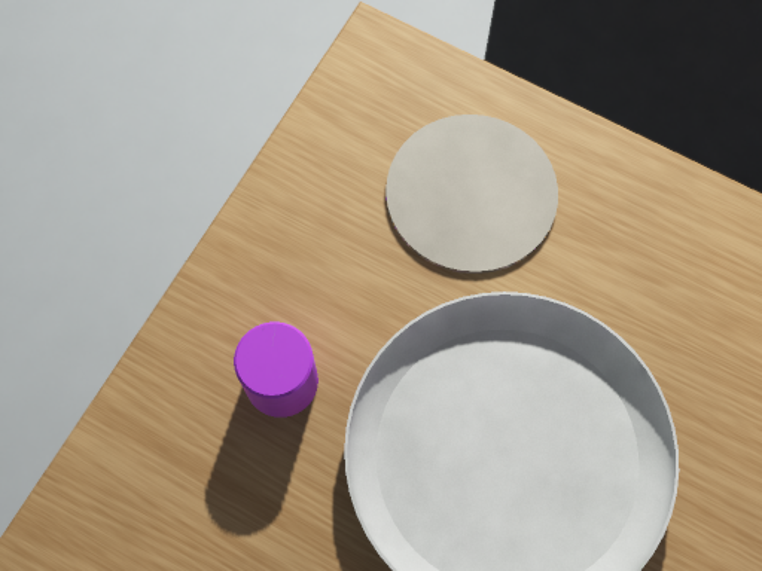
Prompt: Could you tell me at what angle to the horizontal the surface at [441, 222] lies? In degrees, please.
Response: 0

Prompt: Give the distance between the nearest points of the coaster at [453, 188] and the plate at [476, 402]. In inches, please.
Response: 0.9

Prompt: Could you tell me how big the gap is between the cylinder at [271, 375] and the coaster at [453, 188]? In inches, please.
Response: 3.4

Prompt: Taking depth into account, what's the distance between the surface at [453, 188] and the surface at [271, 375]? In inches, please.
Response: 6.5

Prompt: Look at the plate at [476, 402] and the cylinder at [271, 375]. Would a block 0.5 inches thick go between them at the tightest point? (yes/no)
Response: yes

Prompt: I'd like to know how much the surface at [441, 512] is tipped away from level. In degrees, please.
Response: 0

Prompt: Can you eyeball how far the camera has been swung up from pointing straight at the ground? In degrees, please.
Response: 19

